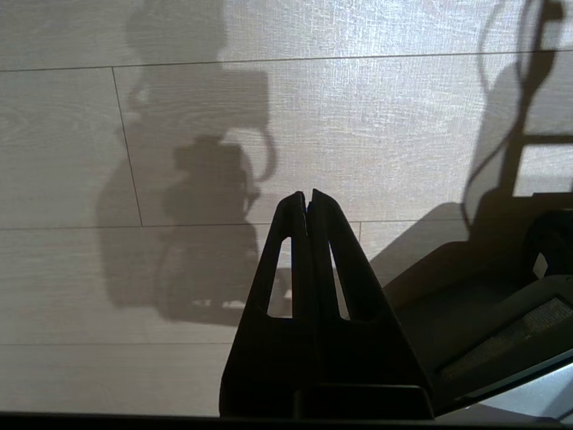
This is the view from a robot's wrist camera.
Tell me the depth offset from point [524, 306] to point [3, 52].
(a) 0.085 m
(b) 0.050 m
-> a
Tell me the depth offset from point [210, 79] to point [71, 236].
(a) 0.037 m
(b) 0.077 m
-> b
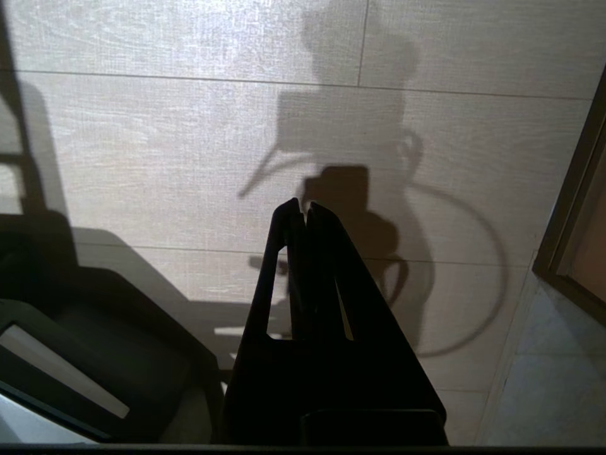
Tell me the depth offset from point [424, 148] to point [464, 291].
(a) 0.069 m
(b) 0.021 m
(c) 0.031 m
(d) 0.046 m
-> a
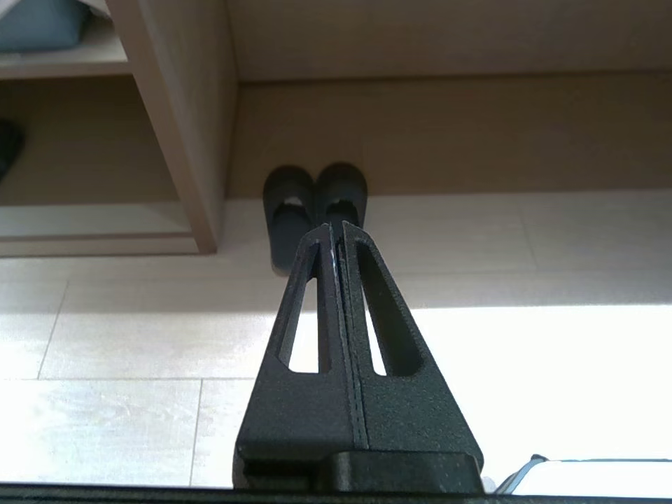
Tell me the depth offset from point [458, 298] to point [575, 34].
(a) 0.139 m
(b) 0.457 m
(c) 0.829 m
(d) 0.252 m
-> d
